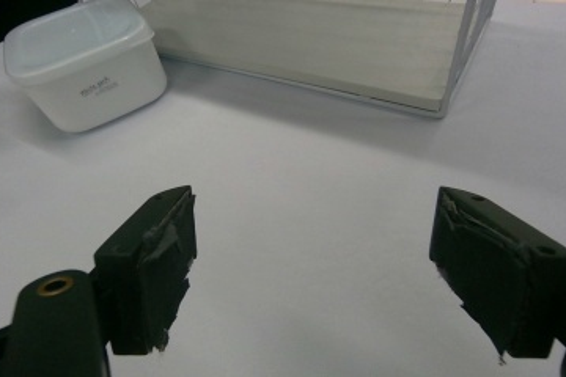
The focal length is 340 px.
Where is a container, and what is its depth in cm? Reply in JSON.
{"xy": [84, 63], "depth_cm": 25.5}
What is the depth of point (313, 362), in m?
0.16
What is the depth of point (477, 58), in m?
0.28
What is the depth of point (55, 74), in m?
0.25
